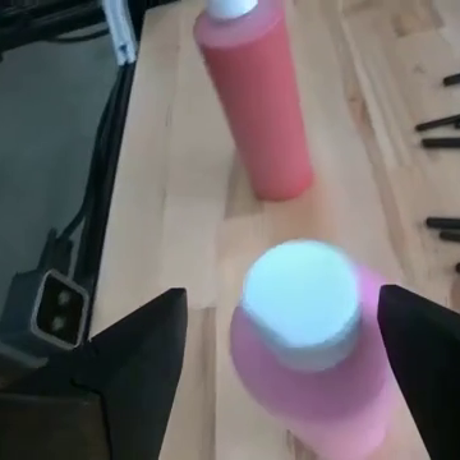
Q1. Give the distance from the end effector fingertips to the white cap at (300, 289). Answer in cm.
A1. 0.7 centimetres

Q2. Give the distance from the end effector fingertips to the pink bottle at (240, 32). Answer in cm.
A2. 15.6 centimetres

